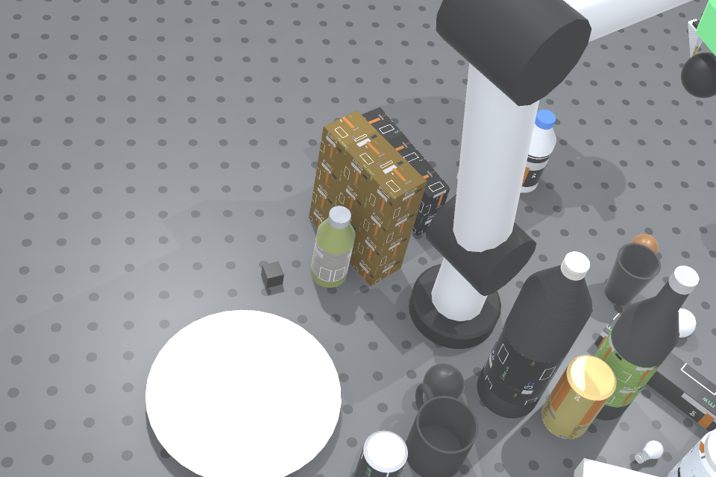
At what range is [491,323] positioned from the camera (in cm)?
139.8

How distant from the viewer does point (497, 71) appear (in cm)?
90.4

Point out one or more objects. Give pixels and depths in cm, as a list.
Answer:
- box (368, 194): 133.5 cm
- mug (442, 432): 131.9 cm

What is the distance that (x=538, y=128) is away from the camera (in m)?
1.510

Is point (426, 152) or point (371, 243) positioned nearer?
point (371, 243)

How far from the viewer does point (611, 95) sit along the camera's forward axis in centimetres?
177.6

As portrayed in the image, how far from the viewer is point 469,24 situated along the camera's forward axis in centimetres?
90.9

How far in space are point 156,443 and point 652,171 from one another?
3.103 ft

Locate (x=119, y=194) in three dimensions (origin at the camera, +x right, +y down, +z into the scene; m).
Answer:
(-0.361, -0.066, 1.488)

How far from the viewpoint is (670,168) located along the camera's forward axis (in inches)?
66.33

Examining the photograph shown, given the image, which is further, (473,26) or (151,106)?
(151,106)

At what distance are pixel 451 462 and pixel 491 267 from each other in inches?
9.86

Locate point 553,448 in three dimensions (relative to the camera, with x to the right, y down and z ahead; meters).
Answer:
(0.266, 0.285, 1.333)

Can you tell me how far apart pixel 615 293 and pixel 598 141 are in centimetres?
33.7

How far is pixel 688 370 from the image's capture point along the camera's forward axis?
139.2cm

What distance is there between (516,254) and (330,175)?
297mm

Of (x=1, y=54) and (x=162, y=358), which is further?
(x=1, y=54)

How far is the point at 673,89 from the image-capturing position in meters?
1.808
